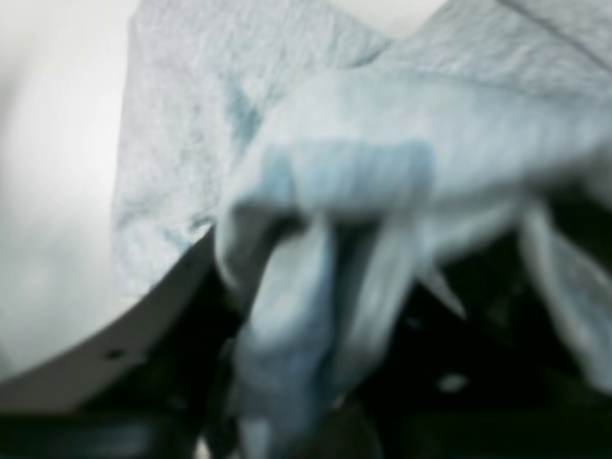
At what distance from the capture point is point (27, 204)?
0.619 feet

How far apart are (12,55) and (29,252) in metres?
0.10

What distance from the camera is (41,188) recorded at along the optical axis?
0.18 meters

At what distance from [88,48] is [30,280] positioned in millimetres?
131

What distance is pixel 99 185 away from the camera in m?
0.17

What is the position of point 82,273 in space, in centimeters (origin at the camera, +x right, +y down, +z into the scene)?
(-12.1, 2.4, 19.0)

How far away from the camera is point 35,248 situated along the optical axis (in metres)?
0.19

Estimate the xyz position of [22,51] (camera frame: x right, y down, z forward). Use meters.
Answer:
(-0.139, -0.087, 0.171)

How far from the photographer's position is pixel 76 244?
0.19 m

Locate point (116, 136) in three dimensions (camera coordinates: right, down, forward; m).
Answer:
(-0.090, -0.044, 0.168)

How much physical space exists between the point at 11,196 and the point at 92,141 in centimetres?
6.3

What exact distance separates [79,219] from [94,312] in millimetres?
52

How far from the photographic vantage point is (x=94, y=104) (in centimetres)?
16.7

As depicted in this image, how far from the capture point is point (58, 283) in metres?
0.20

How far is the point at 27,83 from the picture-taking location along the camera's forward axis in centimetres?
17.4

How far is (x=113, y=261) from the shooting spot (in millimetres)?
178

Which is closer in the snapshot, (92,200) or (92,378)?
(92,378)

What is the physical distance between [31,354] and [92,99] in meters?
0.16
